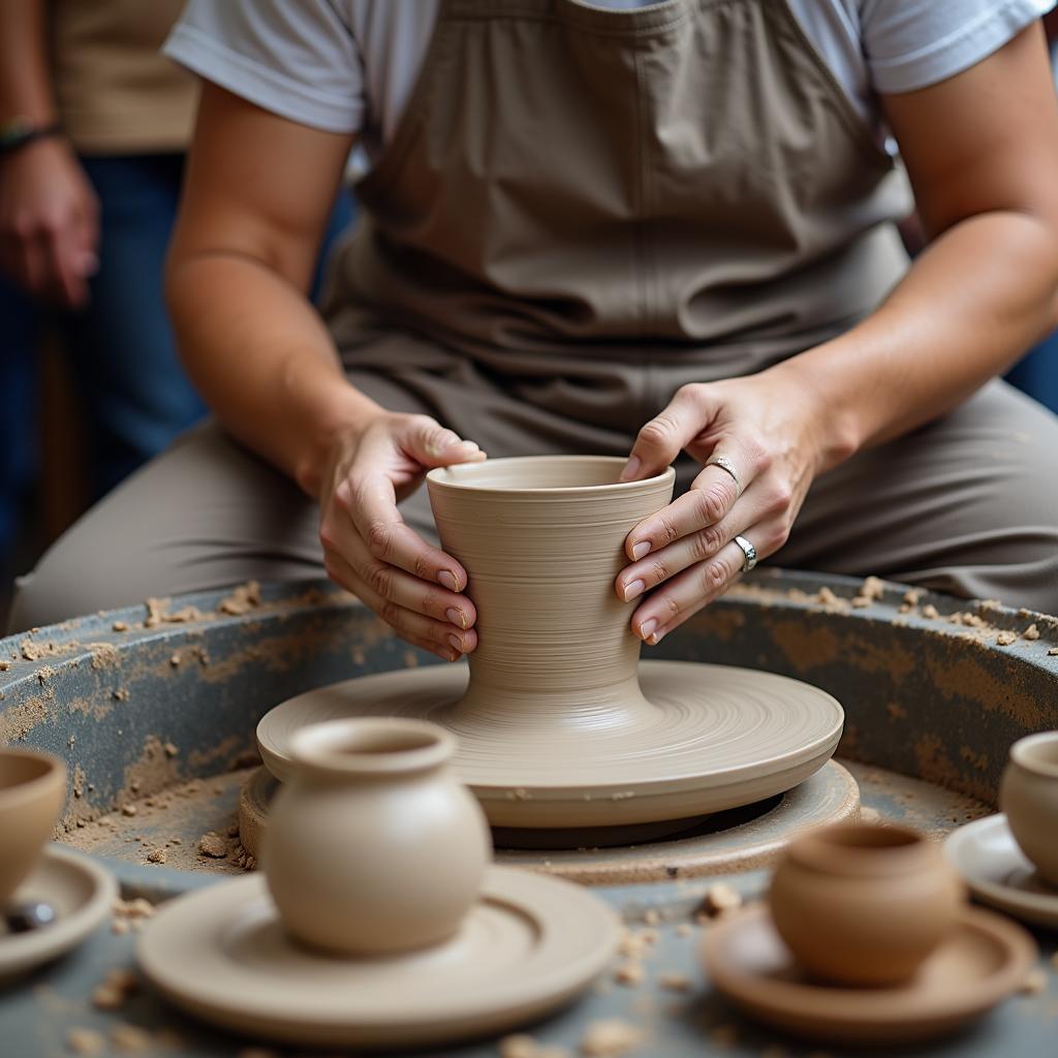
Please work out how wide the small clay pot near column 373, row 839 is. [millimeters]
111 mm
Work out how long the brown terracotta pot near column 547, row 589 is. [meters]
0.171 m
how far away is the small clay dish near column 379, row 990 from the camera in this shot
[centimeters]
107.7 cm
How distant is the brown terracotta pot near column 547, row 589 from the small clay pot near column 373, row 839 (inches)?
12.9 in
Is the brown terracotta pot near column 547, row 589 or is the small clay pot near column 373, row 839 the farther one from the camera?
the brown terracotta pot
